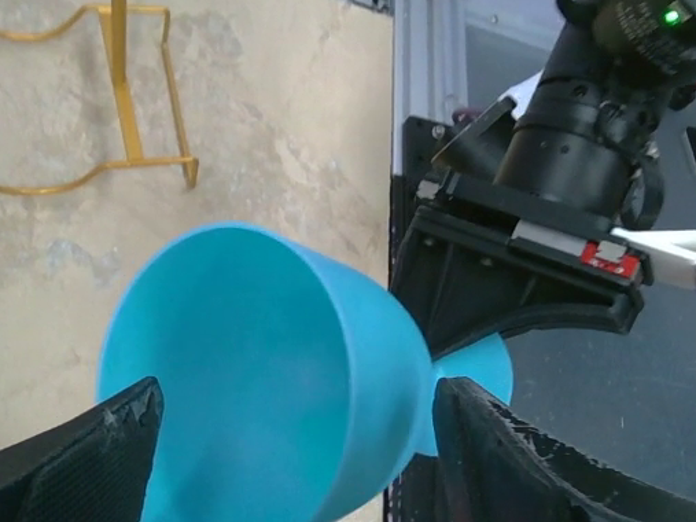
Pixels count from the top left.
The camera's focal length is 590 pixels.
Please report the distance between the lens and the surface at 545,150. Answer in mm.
255 millimeters
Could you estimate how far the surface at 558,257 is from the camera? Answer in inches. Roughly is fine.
9 inches
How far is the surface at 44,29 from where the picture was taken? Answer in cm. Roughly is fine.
52 centimeters
